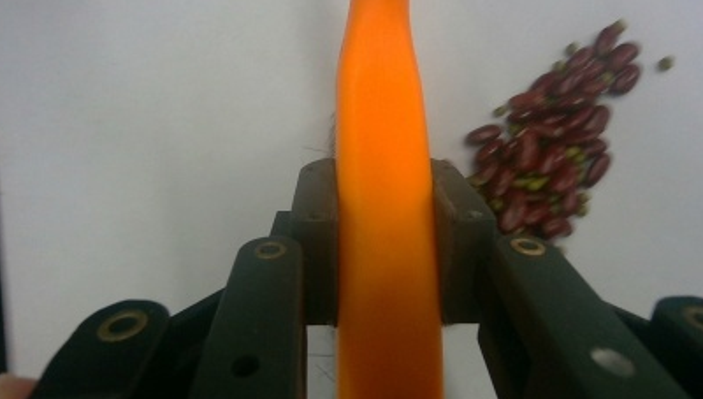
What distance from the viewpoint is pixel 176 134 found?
17.3cm

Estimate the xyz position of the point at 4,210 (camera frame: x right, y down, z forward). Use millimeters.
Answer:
(-158, 5, 171)

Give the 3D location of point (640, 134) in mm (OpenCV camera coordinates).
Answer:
(114, -26, 151)

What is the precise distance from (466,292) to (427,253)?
1.1 cm

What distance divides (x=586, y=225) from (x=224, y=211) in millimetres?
143

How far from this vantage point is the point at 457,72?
0.545 ft

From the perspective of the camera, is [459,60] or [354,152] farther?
[459,60]

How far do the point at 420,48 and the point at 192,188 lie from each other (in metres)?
0.119

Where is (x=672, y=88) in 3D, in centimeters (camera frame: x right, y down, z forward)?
(13.0, -4.5, 15.4)

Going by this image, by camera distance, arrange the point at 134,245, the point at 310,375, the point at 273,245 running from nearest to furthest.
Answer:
the point at 273,245 → the point at 310,375 → the point at 134,245

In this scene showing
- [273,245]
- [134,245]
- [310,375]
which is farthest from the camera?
[134,245]

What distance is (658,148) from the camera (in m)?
0.149

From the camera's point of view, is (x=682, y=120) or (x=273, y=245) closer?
(x=273, y=245)

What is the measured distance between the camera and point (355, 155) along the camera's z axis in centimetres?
7.7

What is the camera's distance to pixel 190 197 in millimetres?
164

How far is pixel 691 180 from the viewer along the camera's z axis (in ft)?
0.474

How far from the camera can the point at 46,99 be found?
0.185 meters

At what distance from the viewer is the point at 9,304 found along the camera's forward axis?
0.521 feet

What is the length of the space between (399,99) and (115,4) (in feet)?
0.648

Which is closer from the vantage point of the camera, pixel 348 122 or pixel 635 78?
pixel 348 122

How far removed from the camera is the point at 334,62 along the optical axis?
17.4 centimetres

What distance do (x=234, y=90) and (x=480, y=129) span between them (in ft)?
0.365

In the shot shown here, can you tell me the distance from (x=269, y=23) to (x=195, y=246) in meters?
0.111
